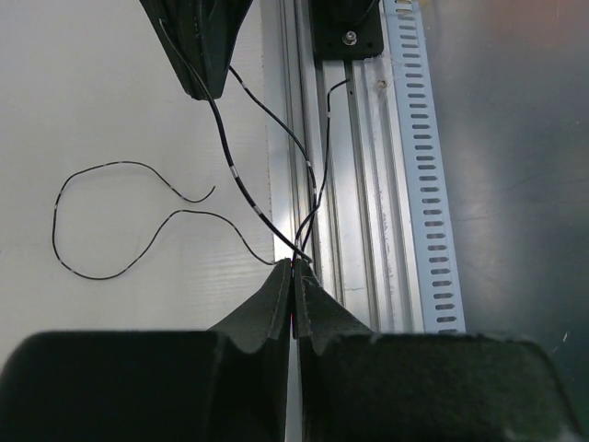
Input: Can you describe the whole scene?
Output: Thin black cables with white marks curve over a pale surface and across some metal rails. Dark gripper jaws come in from the bottom edge, and other black parts are visible at the top. To the right is a light strip with a row of slots, and beyond it a grey floor-like area.
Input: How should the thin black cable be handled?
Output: Grip it gently and move it slowly so it doesn't get kinked or pulled too hard.
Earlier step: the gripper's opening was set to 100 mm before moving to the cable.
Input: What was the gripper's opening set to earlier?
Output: The gripper's opening was set to 100 mm.
Input: The point at column 374, row 106 and the point at column 177, row 38: which one is nearer to the camera?
Output: point at column 177, row 38
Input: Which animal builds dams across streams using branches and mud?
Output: The beaver
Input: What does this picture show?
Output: It shows a robot gripper's dark jaws near thin black cables with white marks, next to metal rails and a pale work surface.
Input: Tell me how far into the scene the point at column 252, row 312 sits, measured from the camera. Use inches. Digits only.
Output: 3.6
